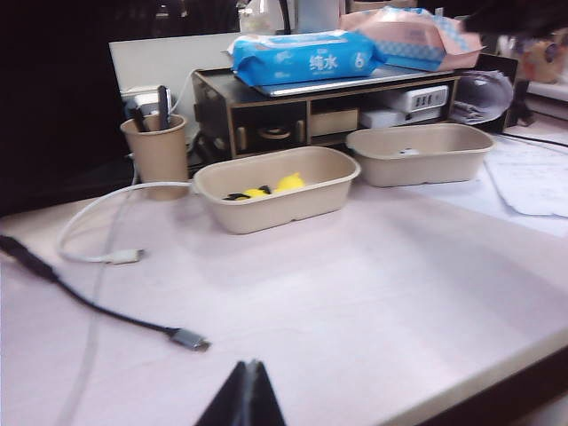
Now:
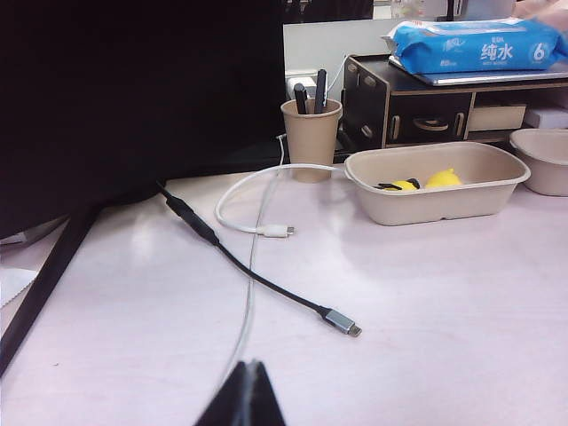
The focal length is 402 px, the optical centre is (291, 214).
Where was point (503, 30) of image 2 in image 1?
[327, 42]
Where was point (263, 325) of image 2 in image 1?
[106, 359]
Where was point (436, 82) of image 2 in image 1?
[272, 93]
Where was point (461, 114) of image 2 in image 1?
[300, 122]
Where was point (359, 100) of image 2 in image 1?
[210, 114]
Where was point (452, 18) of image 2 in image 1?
[289, 31]
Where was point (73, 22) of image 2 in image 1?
out of view
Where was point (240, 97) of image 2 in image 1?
[72, 119]
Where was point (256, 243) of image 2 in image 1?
[104, 272]
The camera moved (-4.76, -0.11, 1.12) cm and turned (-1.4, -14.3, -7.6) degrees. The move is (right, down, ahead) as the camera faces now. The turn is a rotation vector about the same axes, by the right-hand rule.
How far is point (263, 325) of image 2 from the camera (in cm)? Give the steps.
Match in image 1: (106, 359)
Lens distortion: small
Corrected for the turn = (106, 359) rotated by (1.4, 14.3, 7.6) degrees = (203, 320)
Parallax in x = 203 - 263 = -60 px
Pixels from centre = 203 - 291 = -88 px
Depth = (focal length * move right - pixels from centre * move ahead) / parallax = (402 * (-4.76) - (-88) * 1.12) / (-60) = (-1913.52 - (-98.56)) / (-60) = -1814.96 / (-60) = 30.2 cm
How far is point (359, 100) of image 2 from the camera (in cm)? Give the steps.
Match in image 1: (210, 114)
Lens distortion: small
Corrected for the turn = (210, 114) rotated by (1.4, 14.3, 7.6) degrees = (325, 102)
Parallax in x = 325 - 359 = -34 px
Pixels from centre = 325 - 291 = 34 px
Depth = (focal length * move right - pixels from centre * move ahead) / parallax = (402 * (-4.76) - 34 * 1.12) / (-34) = (-1913.52 - 38.08) / (-34) = -1951.6 / (-34) = 57.4 cm
